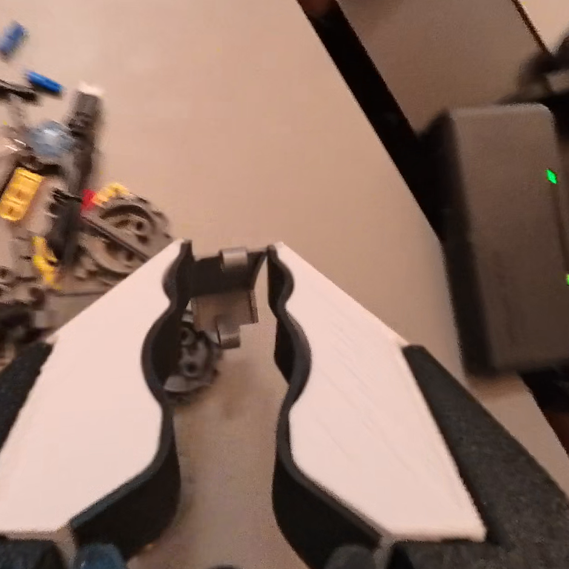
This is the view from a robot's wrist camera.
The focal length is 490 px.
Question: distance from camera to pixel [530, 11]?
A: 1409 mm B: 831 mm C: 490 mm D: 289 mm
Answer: D

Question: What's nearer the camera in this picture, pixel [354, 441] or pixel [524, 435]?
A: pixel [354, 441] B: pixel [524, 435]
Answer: A

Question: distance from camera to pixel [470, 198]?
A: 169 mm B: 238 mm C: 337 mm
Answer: B

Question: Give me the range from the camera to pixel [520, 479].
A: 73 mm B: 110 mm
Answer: A

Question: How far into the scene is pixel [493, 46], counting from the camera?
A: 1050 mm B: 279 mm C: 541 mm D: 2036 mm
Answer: B

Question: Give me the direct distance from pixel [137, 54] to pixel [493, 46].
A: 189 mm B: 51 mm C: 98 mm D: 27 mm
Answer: A

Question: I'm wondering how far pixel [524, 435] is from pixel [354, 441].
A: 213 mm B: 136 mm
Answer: A

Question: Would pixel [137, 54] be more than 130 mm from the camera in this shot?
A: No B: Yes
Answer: B

